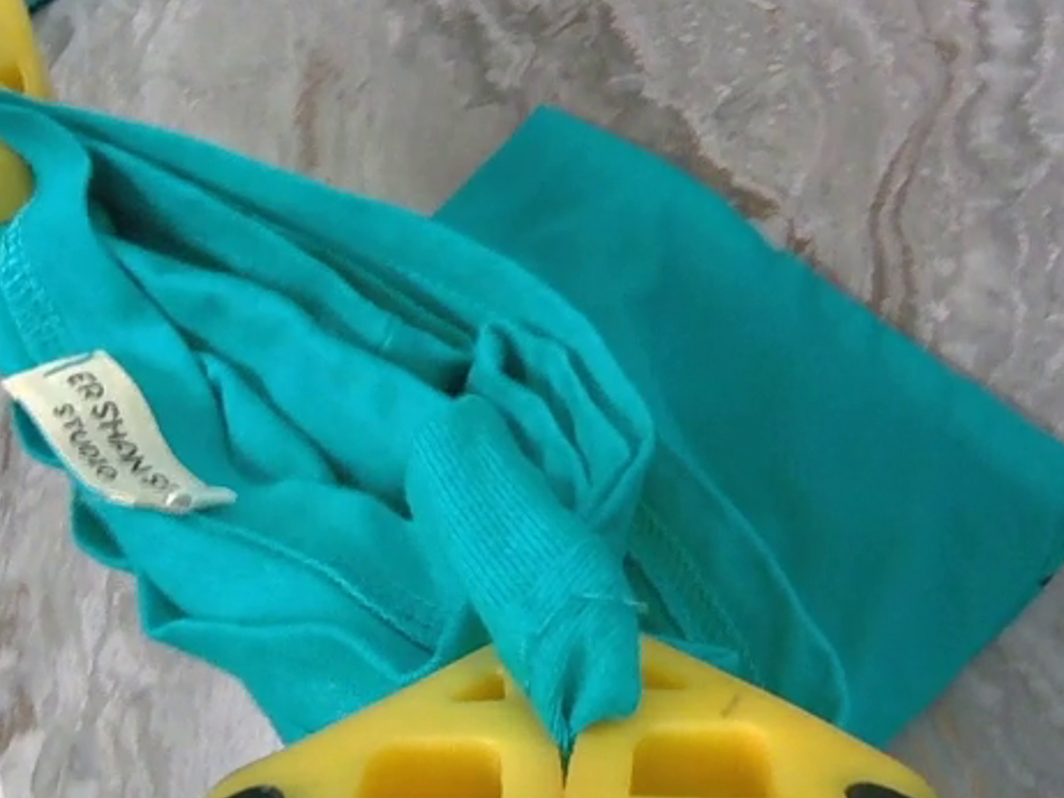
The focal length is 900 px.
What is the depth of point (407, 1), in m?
0.394
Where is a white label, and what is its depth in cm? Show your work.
Location: (91, 409)
Edge pixels: (47, 363), (180, 514)
Span in pixels = √((180 − 47)² + (514 − 363)²) = 201 px
True span ≈ 3.2 cm
Distance = focal length × true span ÷ span in pixels = 900 × 3.2 ÷ 201 = 14.3 cm
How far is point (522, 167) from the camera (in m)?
0.319
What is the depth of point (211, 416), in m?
0.143
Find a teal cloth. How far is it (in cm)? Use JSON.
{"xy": [552, 416], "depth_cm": 13.5}
